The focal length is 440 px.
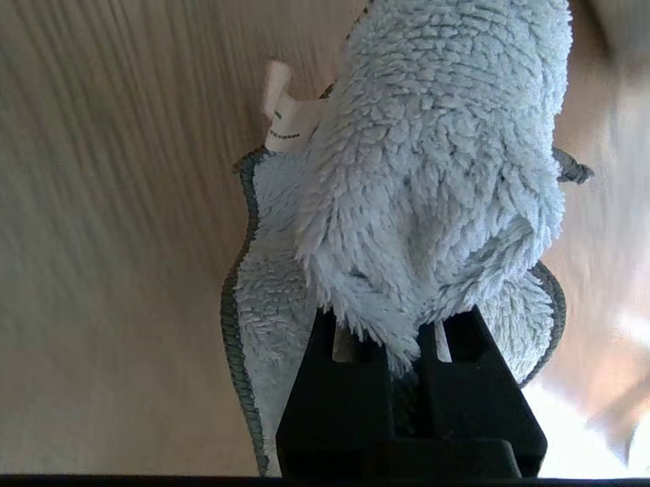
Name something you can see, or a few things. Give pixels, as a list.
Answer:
- cloth [429, 170]

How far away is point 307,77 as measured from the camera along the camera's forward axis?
0.616ft

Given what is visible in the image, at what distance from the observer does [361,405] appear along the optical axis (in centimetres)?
7.7

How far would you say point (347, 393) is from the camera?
79mm

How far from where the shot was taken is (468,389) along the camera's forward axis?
3.10 inches
